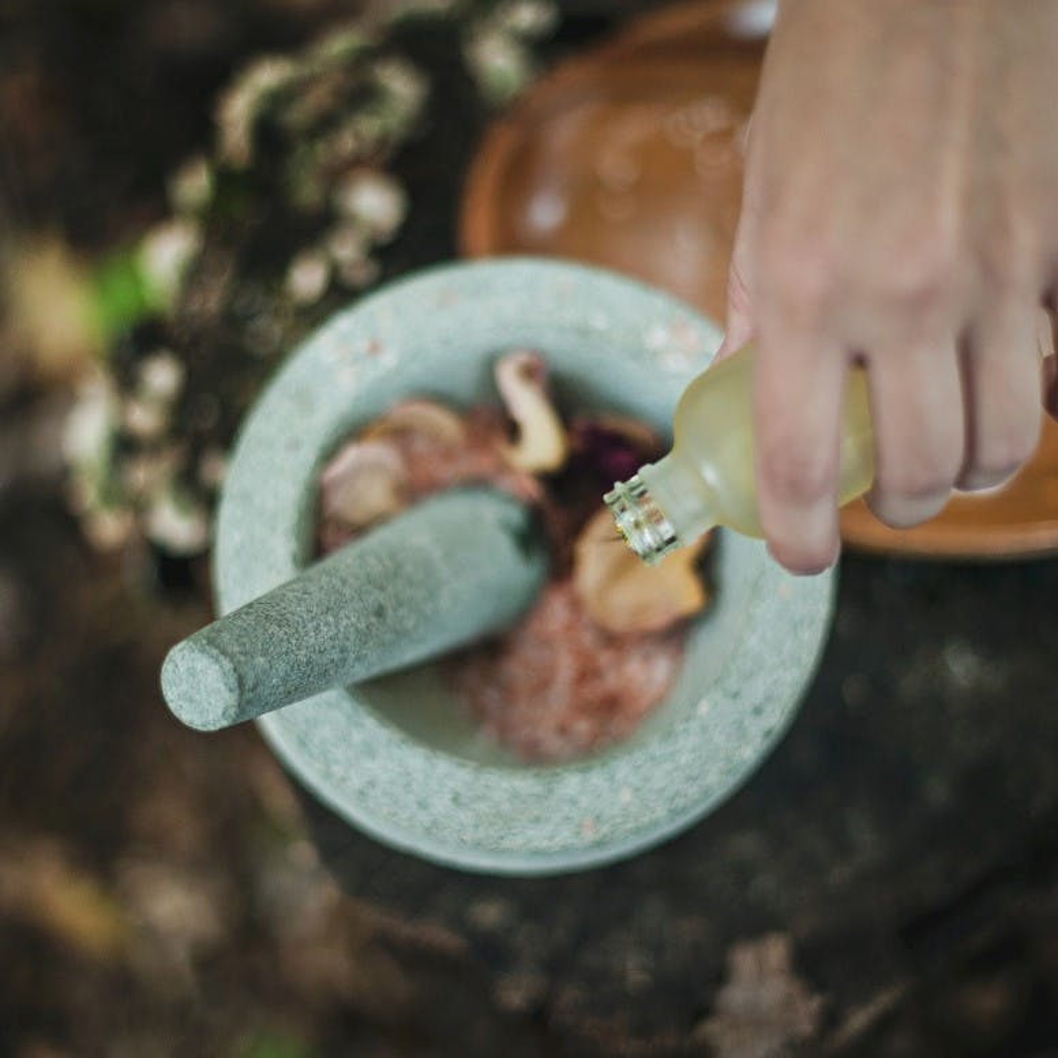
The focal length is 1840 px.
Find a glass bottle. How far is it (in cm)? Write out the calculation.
Location: (723, 462)
Edge pixels: (614, 517), (865, 391)
Size in pixels = sqrt((865 - 614)^2 + (517 - 391)^2) = 281 px
True size: about 5.4 cm
Depth = focal length * true size / size in pixels = 1840 * 5.4 / 281 = 35.4 cm
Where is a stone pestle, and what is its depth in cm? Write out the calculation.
Location: (366, 608)
Edge pixels: (167, 701), (537, 529)
Size in pixels = sqrt((537 - 167)^2 + (701 - 529)^2) = 408 px
True size: about 8.7 cm
Depth = focal length * true size / size in pixels = 1840 * 8.7 / 408 = 39.2 cm
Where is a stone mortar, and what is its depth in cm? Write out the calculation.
Location: (411, 711)
Edge pixels: (405, 280), (612, 858)
Size in pixels = sqrt((612 - 405)^2 + (858 - 280)^2) = 614 px
True size: about 14.2 cm
Depth = focal length * true size / size in pixels = 1840 * 14.2 / 614 = 42.6 cm
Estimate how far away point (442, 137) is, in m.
0.56
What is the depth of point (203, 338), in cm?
53.5
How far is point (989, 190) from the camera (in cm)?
32.9
